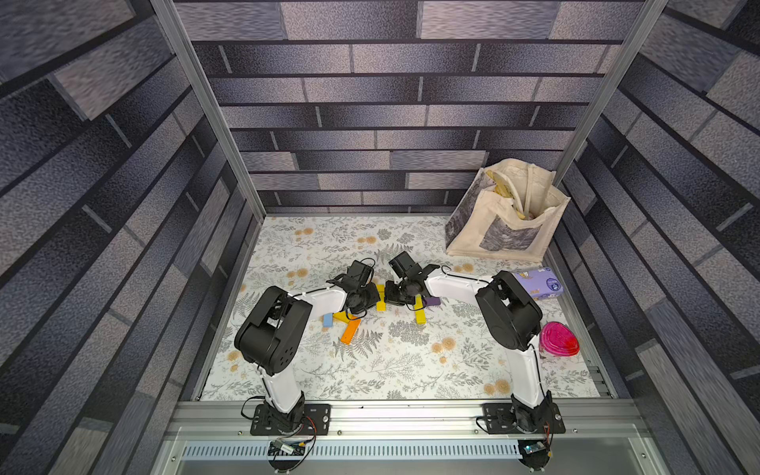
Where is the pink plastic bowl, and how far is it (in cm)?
(555, 337), 79.8 cm
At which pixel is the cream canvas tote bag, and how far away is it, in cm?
(505, 212), 88.6 cm
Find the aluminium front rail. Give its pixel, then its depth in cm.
(439, 420), 76.9 cm
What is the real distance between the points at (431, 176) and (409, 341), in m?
0.626
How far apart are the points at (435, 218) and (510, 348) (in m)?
0.740
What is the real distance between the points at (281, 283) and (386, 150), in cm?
61.3
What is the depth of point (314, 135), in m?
0.994
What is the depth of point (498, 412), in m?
0.763
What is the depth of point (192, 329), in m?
0.837
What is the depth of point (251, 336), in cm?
49.4
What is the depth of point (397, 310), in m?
0.960
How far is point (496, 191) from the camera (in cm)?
93.3
